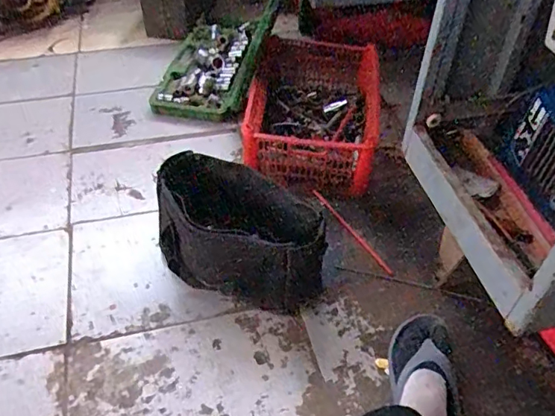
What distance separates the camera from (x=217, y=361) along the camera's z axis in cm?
85.8

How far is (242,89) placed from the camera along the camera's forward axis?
4.054 feet

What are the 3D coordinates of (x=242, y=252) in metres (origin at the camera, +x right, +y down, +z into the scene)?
(-0.068, 0.085, 0.961)

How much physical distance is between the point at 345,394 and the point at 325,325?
13.2 cm

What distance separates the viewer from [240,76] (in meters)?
1.292

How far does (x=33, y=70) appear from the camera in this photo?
1439mm

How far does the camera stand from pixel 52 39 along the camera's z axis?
139.7 centimetres

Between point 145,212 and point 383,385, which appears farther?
point 145,212

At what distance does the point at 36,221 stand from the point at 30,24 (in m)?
0.921

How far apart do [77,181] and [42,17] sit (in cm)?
76.3

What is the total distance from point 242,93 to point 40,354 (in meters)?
0.729

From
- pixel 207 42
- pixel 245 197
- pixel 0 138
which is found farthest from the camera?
pixel 207 42

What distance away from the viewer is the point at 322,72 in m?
1.290

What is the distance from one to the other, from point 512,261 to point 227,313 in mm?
485

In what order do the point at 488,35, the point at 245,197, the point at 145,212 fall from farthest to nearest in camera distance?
the point at 145,212 > the point at 245,197 > the point at 488,35

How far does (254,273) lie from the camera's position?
3.137ft

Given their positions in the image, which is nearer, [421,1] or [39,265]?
[39,265]

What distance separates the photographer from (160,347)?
0.866 m

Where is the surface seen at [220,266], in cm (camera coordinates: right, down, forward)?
(-10.8, 11.1, 95.5)

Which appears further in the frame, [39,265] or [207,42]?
[207,42]

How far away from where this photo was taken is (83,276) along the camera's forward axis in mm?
973

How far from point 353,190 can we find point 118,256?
511 millimetres

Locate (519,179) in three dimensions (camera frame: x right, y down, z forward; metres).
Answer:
(0.414, -0.049, 0.859)
